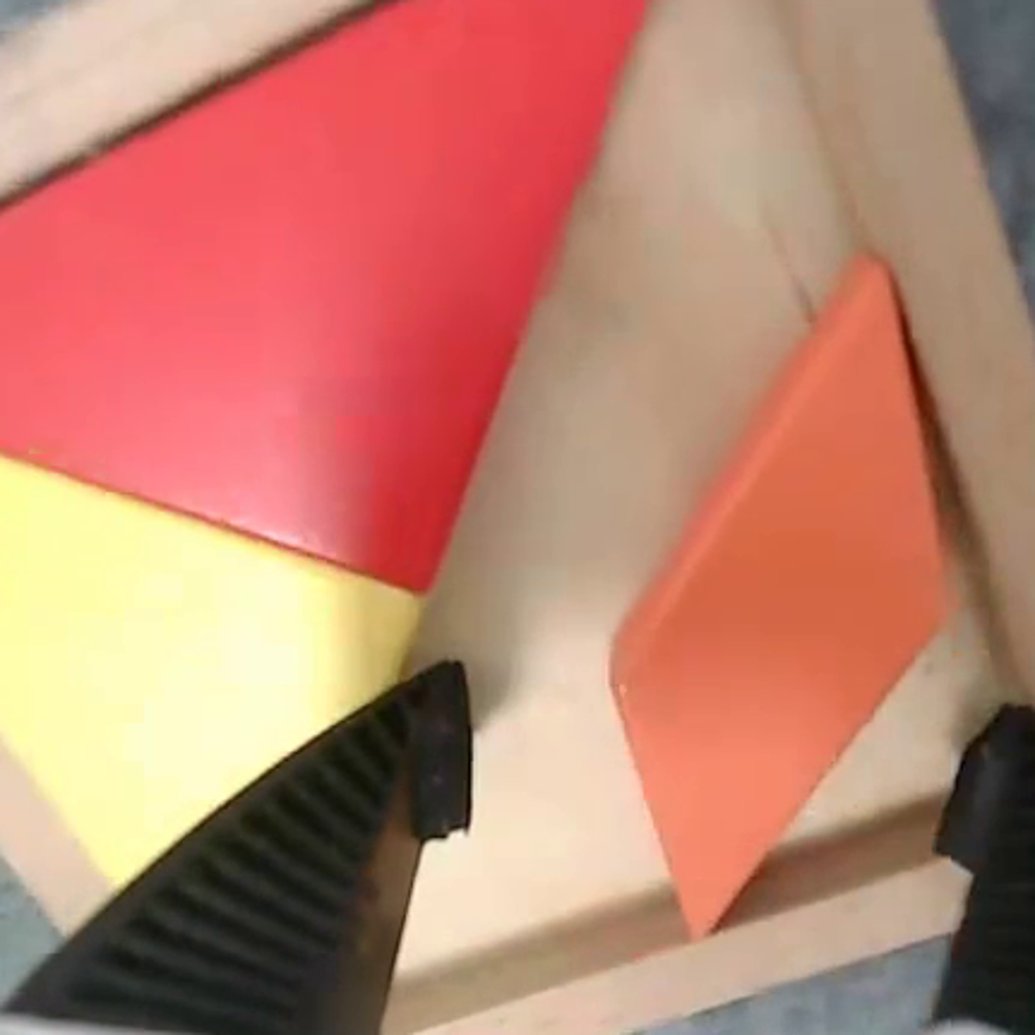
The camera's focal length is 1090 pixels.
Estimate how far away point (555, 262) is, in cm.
10.7
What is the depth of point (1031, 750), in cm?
10.7
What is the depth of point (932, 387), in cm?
10.3
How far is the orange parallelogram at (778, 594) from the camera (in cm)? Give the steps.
Real size ≈ 2.6 cm
Edge pixels: (686, 533), (899, 675)
Apparent size = √((899 - 686)² + (675 - 533)²) = 256 px
Depth = focal length × real size / apparent size = 1090 × 2.6 / 256 = 11.1 cm
